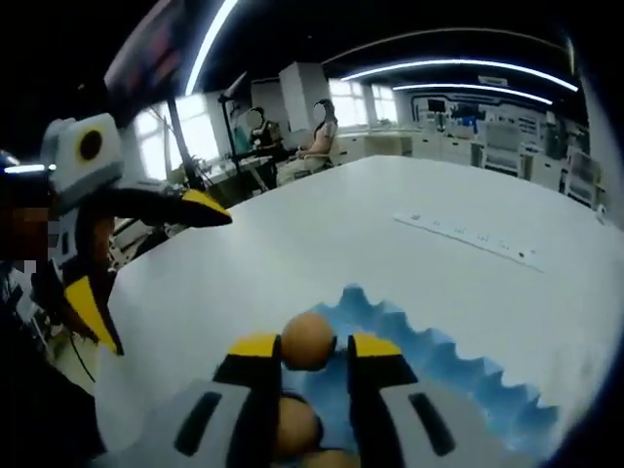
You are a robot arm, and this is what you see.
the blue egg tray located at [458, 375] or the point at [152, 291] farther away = the point at [152, 291]
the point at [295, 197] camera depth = 52.7 centimeters
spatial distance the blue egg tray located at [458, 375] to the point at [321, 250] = 23.3 centimeters
